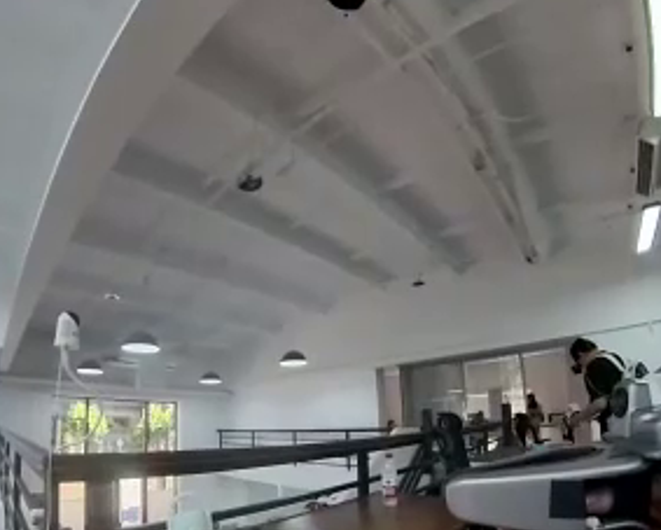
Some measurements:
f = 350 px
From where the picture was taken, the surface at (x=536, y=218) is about 168 in away.
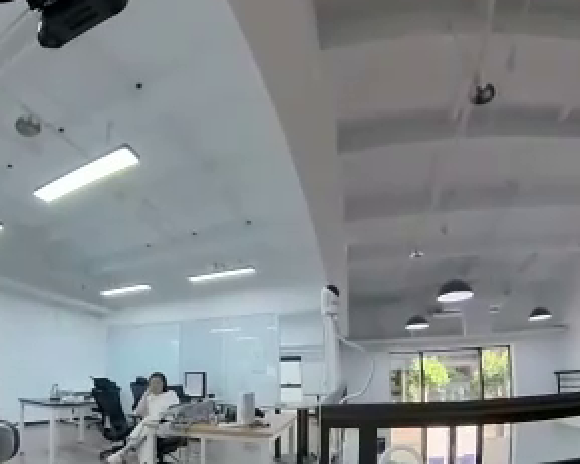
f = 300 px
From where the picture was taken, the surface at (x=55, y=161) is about 120 in away.
